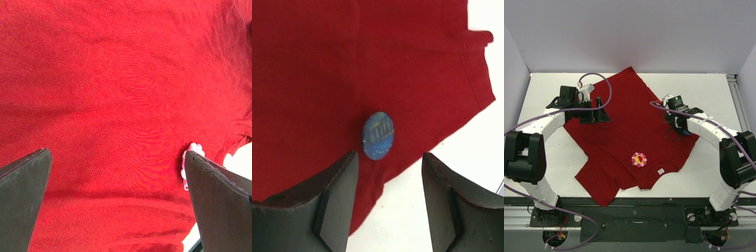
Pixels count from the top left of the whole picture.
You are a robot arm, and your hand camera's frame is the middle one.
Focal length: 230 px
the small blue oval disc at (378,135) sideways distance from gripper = Left: 0.011 m.
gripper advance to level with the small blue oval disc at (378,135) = 0.041 m.
